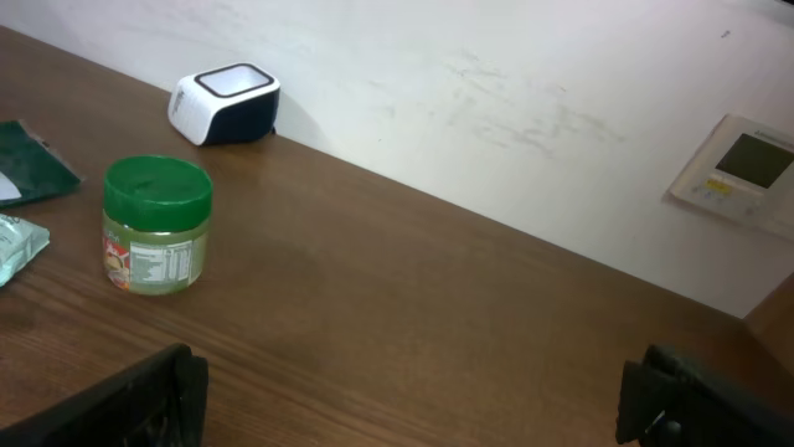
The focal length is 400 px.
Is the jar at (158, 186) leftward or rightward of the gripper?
left
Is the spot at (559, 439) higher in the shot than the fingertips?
no
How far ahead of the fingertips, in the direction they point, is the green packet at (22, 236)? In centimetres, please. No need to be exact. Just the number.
17
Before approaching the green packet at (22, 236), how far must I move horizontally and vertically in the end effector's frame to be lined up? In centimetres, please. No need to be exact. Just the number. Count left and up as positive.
[+25, -5]
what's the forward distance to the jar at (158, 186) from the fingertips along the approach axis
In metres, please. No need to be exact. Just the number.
0.18
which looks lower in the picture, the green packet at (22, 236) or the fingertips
the fingertips
